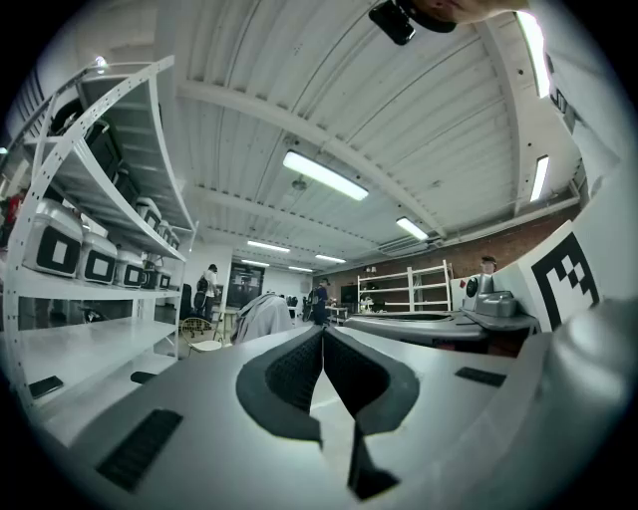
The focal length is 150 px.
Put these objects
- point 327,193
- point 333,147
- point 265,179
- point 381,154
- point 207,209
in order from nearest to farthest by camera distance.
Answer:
point 333,147
point 381,154
point 265,179
point 327,193
point 207,209

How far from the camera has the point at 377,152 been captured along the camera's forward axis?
170.4 cm

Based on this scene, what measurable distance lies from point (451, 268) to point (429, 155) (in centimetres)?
318.0

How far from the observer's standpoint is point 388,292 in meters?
4.59

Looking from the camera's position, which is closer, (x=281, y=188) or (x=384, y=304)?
(x=281, y=188)

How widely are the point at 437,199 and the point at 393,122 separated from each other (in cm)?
186.9

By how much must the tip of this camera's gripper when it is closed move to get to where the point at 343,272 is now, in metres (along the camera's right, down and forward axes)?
(0.816, 0.644, 5.240)

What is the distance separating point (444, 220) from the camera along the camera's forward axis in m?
3.02

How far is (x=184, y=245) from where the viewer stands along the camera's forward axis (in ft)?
13.40

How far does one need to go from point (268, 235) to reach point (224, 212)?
1491mm

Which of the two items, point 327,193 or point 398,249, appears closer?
point 327,193

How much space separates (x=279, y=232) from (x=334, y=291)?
2759 millimetres

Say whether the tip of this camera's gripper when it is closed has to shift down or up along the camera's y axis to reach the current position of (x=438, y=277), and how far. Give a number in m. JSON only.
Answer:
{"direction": "down", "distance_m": 0.636}

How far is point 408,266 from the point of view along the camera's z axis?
4.42 meters

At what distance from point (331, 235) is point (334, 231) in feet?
0.50

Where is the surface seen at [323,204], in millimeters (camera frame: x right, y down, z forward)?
(60, -977, 2946)

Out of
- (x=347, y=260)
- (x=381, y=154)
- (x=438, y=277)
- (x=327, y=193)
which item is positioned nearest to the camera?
(x=381, y=154)

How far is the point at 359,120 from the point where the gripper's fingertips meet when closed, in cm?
197.8

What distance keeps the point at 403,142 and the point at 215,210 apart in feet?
12.96

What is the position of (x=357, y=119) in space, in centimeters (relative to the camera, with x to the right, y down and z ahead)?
(40.3, -147.0, 130.0)

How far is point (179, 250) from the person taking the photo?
3985 millimetres

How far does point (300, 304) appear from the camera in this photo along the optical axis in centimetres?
530.8

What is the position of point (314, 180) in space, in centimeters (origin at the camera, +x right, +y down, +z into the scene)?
(-9.7, -117.3, 229.6)

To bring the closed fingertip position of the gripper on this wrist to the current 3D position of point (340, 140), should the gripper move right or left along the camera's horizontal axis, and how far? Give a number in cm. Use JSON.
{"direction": "right", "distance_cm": 23.2}

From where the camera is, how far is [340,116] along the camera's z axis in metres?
1.28

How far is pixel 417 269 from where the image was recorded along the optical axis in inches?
164.33

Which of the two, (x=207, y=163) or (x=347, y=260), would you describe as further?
(x=347, y=260)
